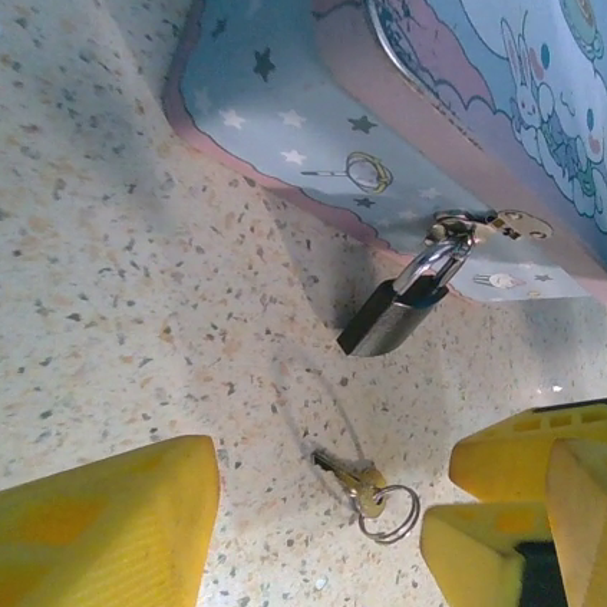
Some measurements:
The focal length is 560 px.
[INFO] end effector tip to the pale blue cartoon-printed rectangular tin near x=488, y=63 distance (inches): 4
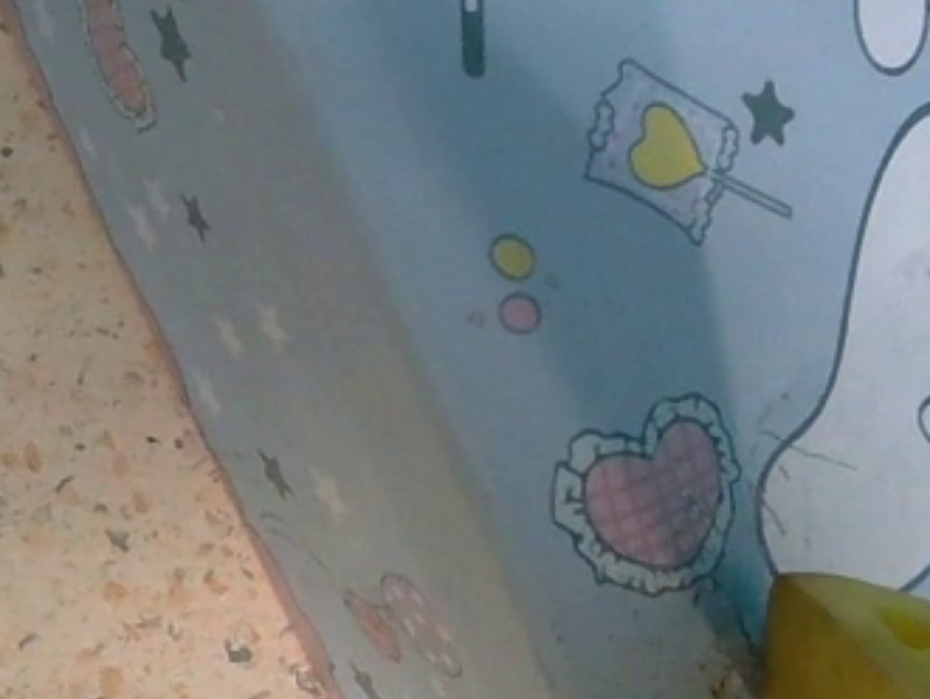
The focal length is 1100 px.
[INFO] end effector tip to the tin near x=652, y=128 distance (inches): 2
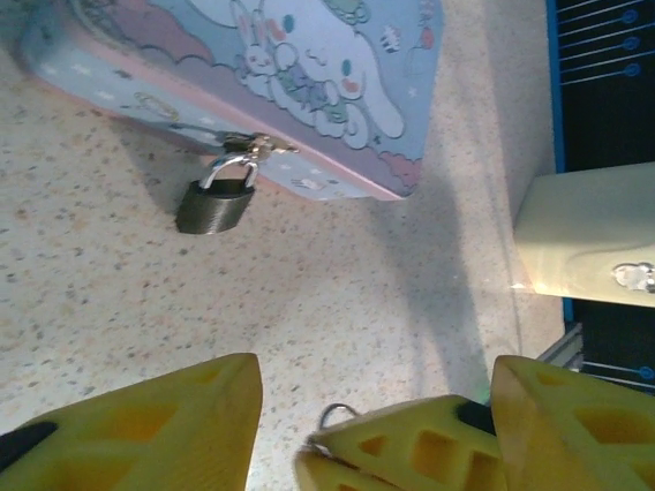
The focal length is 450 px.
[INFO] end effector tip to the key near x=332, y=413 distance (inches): 9
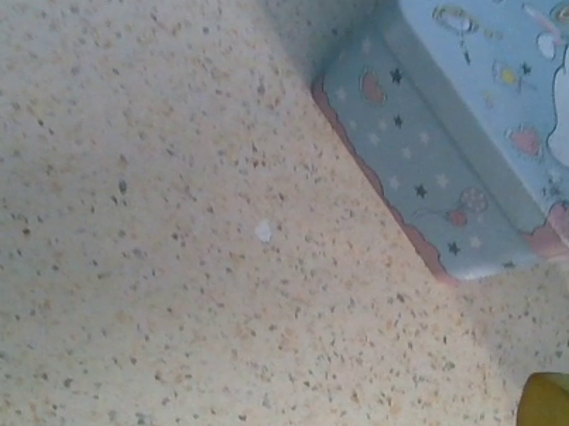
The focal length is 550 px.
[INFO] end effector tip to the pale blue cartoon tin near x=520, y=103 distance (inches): 7
